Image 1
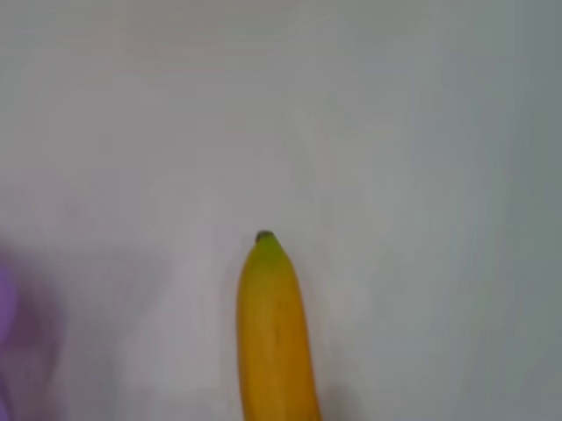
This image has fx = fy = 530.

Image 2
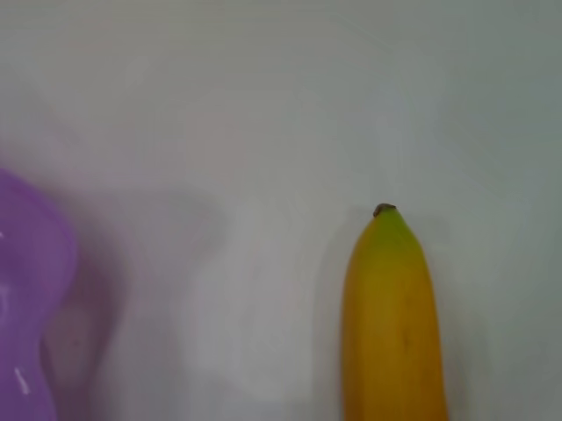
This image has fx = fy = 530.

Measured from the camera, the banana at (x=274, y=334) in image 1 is 24.1 cm away.
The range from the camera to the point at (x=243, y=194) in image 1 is 31.8 cm.
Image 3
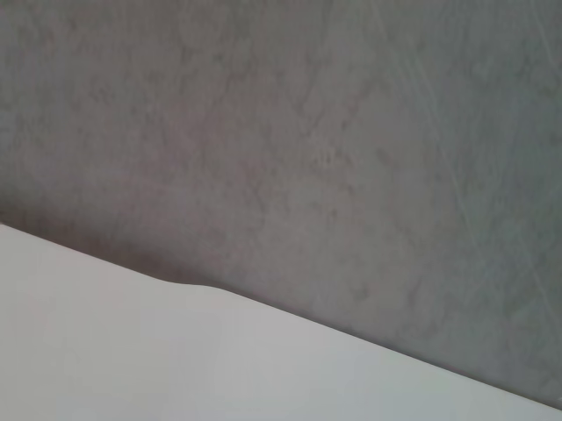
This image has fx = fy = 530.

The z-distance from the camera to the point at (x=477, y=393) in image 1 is 27.7 cm.
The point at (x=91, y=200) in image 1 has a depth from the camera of 31.5 cm.
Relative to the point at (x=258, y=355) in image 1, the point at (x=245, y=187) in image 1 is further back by 8.0 cm.
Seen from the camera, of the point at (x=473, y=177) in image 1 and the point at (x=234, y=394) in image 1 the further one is the point at (x=473, y=177) in image 1.
